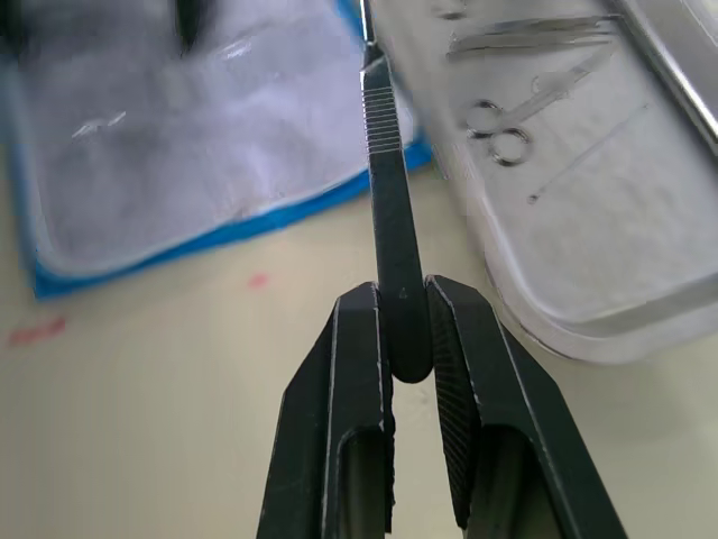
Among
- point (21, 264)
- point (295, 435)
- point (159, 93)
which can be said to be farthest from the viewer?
point (159, 93)

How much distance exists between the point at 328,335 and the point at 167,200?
0.15 meters

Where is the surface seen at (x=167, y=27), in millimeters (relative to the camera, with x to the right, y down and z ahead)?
(-99, -124, 228)

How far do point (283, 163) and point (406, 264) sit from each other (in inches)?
5.40

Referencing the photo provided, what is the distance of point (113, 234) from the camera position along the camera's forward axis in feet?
0.62

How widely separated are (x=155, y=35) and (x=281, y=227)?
0.405ft

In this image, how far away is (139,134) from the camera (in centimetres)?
20.7

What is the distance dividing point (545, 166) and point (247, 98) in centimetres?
16.1

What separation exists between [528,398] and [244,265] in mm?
157

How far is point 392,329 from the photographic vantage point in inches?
3.41

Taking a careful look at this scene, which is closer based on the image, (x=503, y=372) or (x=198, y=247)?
(x=503, y=372)

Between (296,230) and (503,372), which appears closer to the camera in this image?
(503,372)

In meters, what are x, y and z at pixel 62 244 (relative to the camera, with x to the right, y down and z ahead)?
(-0.124, -0.009, 0.183)

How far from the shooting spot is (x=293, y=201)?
8.24 inches

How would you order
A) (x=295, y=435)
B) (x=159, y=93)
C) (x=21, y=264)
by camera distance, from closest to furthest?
1. (x=295, y=435)
2. (x=21, y=264)
3. (x=159, y=93)

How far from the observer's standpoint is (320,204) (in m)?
0.21

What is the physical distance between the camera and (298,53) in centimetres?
23.6

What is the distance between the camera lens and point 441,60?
250mm

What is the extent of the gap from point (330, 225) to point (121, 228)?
0.09 metres

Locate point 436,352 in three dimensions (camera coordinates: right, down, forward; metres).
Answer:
(0.014, 0.016, 0.081)

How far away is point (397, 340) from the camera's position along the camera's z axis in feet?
0.28

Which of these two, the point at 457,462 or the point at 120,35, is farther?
the point at 120,35

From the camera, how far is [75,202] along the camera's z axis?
190 millimetres
